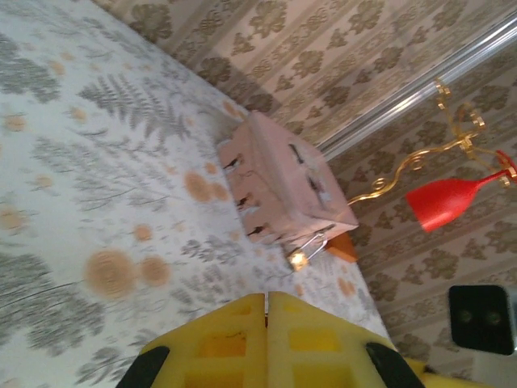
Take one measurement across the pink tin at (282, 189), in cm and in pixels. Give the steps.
Physical span ≈ 20.5 cm
Edges: (246, 119), (307, 238)
Span in pixels = √((307 - 246)² + (238 - 119)²) = 134 px
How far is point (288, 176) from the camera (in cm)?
42.8
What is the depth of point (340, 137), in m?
0.87
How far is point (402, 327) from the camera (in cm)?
69.3
